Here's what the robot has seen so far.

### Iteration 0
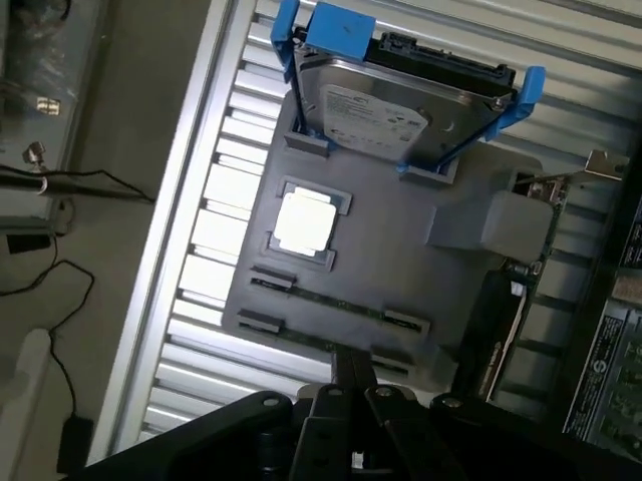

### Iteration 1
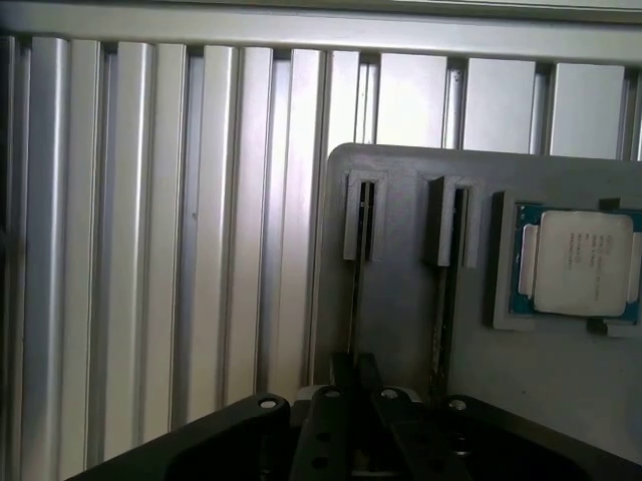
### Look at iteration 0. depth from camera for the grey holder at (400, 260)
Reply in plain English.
Its depth is about 31.8cm.

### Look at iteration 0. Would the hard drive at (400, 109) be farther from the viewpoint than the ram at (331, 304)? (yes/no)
No.

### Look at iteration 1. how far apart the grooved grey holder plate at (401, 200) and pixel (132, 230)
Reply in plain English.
It comes to 12.4cm.

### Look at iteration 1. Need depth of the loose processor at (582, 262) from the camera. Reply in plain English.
Its depth is about 15.6cm.

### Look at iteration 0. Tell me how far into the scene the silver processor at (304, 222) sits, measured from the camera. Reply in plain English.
It's 30.6cm away.

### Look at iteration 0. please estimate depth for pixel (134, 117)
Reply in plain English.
Close to 116.4cm.

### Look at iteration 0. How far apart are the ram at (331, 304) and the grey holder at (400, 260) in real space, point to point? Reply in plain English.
6.6cm

